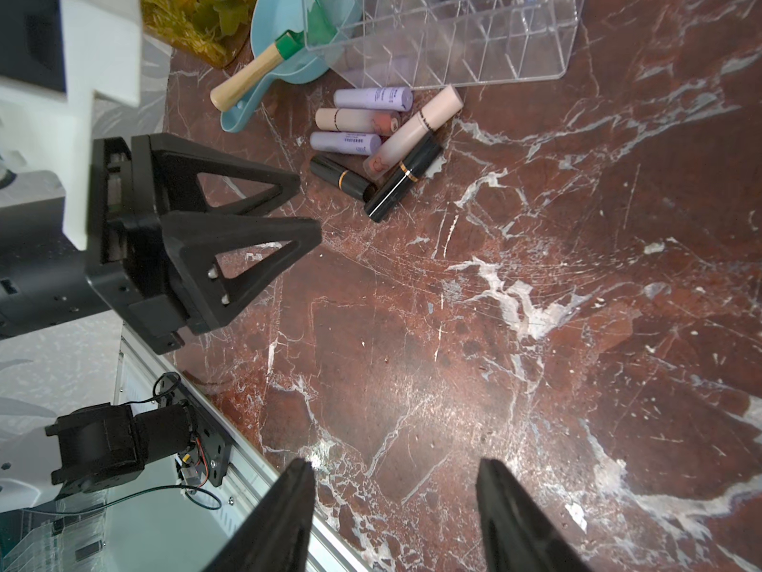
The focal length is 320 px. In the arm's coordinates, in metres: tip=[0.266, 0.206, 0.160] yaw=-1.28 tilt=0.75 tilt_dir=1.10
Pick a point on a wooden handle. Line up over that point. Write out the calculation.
Wooden handle: pixel (231, 90)
Going straight down, the gripper lands at: (521, 371)
Error right in the image ≈ -0.276 m
Error up in the image ≈ 0.250 m
Image right, in the arm's axes = (cos(yaw), sin(yaw)) = (cos(-1.28), sin(-1.28)) = (0.287, -0.958)
Image up, in the arm's axes = (-sin(yaw), cos(yaw)) = (0.958, 0.287)
Move = error right · image right + error up · image up = -0.276 · (0.287, -0.958) + 0.250 · (0.958, 0.287) = (0.160, 0.336) m
New position = tip + move = (0.266, 0.206) + (0.160, 0.336) = (0.426, 0.542) m
Length of the move = √(0.160² + 0.336²) = 0.372 m
Lined up to begin with (within 0.02 m)? 0.372 ≥ 0.02, so no
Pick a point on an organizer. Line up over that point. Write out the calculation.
Organizer: pixel (516, 42)
Going straight down, the gripper lands at: (521, 371)
Error right in the image ≈ 0.000 m
Error up in the image ≈ 0.215 m
Image right, in the arm's axes = (cos(yaw), sin(yaw)) = (cos(-1.28), sin(-1.28)) = (0.287, -0.958)
Image up, in the arm's axes = (-sin(yaw), cos(yaw)) = (0.958, 0.287)
Move = error right · image right + error up · image up = 0.000 · (0.287, -0.958) + 0.215 · (0.958, 0.287) = (0.206, 0.062) m
New position = tip + move = (0.266, 0.206) + (0.206, 0.062) = (0.472, 0.268) m
Length of the move = √(0.206² + 0.062²) = 0.215 m
Lined up to begin with (within 0.02 m)? 0.215 ≥ 0.02, so no
